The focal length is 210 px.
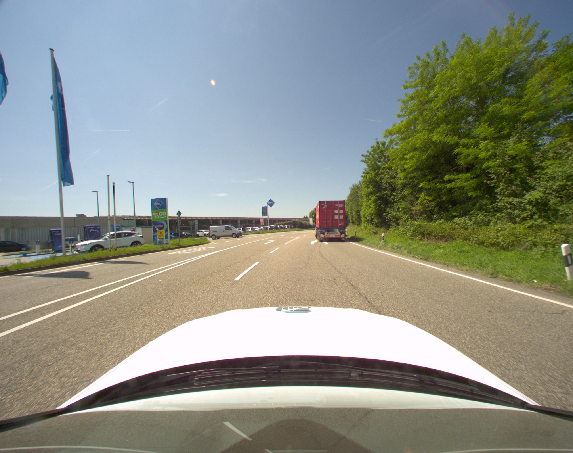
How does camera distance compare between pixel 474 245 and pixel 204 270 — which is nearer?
pixel 204 270

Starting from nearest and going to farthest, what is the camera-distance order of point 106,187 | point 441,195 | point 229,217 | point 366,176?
1. point 106,187
2. point 441,195
3. point 366,176
4. point 229,217

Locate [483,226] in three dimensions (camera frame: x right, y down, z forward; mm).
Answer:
(9388, 69, 10445)

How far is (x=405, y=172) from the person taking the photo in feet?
52.7

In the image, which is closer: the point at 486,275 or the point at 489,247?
the point at 486,275

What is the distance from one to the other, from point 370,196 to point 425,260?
571 inches

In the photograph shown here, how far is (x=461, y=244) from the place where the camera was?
34.5 ft

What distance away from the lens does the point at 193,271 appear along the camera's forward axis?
7.32 metres

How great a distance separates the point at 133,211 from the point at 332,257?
20308 mm

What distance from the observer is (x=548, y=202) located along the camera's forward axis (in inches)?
318

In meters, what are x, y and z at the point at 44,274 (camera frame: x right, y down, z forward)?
(-8.18, 1.62, 7.11)

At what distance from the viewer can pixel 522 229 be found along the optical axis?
27.5 feet

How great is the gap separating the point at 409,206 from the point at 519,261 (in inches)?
430

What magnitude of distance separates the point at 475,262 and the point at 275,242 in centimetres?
1576

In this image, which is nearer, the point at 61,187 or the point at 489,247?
the point at 489,247

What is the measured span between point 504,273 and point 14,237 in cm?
4932

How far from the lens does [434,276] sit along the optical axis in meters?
6.30

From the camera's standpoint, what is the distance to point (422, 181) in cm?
1533

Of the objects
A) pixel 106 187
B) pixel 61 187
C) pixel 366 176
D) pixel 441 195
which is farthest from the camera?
pixel 366 176

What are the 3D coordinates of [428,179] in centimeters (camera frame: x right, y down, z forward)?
(968, -317, 1501)

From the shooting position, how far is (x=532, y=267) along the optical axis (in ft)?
18.6

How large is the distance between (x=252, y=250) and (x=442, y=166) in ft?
45.8

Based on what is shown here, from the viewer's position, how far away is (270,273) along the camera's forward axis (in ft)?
22.4
